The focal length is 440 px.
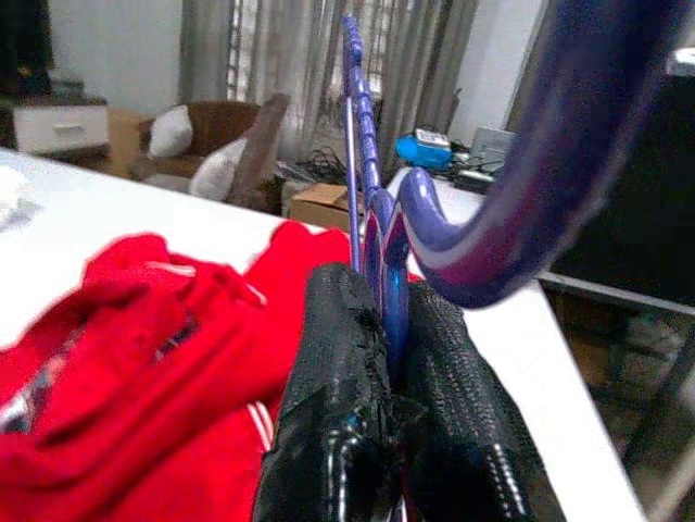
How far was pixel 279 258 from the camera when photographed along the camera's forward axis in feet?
1.733

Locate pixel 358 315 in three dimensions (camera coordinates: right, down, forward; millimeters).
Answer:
(2, 10, 72)

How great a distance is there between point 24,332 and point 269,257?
25.7 cm

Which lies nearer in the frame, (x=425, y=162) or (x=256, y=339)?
(x=256, y=339)

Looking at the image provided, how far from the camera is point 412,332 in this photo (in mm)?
73

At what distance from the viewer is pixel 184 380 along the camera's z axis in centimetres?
27.7

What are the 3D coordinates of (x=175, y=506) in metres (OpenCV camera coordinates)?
(-0.096, 0.141, 0.249)

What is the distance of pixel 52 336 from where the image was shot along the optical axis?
341 mm

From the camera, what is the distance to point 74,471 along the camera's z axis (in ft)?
0.784

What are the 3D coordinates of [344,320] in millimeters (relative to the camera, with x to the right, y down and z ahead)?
(0, 10, 70)

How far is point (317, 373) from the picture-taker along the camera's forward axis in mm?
62

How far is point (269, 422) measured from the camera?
0.299 meters

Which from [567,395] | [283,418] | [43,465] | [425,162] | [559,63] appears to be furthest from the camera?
[425,162]

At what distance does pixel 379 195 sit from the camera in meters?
0.097

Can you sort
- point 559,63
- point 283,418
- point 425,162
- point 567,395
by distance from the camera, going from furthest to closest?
point 425,162 > point 567,395 > point 283,418 > point 559,63

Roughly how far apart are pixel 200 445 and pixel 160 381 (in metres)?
0.047

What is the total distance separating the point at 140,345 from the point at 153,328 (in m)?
0.013

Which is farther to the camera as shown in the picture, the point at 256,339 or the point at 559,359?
the point at 559,359

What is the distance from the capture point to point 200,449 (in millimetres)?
267

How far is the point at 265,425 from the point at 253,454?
0.020m

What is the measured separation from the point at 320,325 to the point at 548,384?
1.515ft

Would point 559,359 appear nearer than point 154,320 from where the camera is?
No
